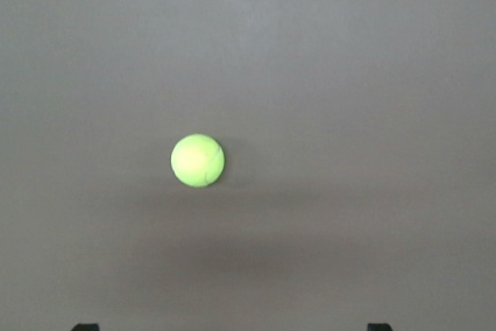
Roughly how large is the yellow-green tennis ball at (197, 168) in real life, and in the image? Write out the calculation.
Actual span ≈ 6.5 cm
Opposite edges: (197, 134), (197, 187)
Apparent span = 187 - 134 = 53 px
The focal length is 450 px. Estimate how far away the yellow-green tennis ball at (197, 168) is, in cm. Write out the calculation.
Distance from the camera = focal length * actual span / apparent span = 450 * 6.5 / 53 = 55.2 cm
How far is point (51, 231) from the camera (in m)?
0.613
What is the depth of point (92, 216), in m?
0.610
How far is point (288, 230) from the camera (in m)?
0.617
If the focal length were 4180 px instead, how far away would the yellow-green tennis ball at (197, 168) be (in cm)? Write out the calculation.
Distance from the camera = focal length * actual span / apparent span = 4180 * 6.5 / 53 = 512.6 cm
